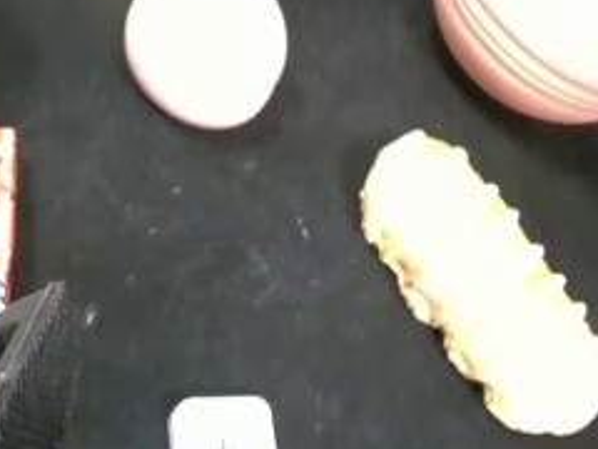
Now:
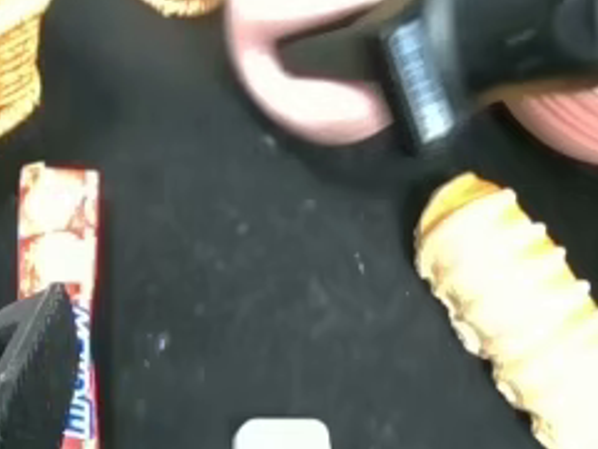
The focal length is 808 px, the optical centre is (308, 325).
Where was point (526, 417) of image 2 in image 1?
[479, 388]
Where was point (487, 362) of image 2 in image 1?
[437, 331]
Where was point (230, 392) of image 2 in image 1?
[165, 369]
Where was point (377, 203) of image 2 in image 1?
[321, 163]
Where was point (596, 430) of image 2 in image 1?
[550, 400]
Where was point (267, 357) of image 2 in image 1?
[205, 330]
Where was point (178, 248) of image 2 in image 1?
[105, 212]
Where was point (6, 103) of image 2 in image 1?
out of view
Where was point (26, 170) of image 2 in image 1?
out of view
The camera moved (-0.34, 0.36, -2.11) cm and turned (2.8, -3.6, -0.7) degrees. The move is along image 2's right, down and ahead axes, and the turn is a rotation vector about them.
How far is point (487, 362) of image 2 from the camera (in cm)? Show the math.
Same point in image 1: (437, 331)
Lens distortion: small
Without the rotation = (437, 331) rotated by (-2.8, 3.6, 0.7) degrees = (490, 373)
Shift in y = 373 - 362 = 11 px
Pixels from centre = 373 - 325 = 48 px
Depth = (focal length * move down - pixels from centre * move ahead) / shift = (808 * 0.36 - 48 * (-2.11)) / 11 = (290.88 - (-101.28)) / 11 = 392.16 / 11 = 35.7 cm
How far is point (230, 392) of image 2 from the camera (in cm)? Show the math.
Same point in image 1: (165, 369)
Lens distortion: small
Without the rotation = (165, 369) rotated by (-2.8, 3.6, 0.7) degrees = (216, 407)
Shift in y = 407 - 392 = 15 px
Pixels from centre = 407 - 325 = 82 px
Depth = (focal length * move down - pixels from centre * move ahead) / shift = (808 * 0.36 - 82 * (-2.11)) / 15 = (290.88 - (-173.02)) / 15 = 463.9 / 15 = 30.9 cm
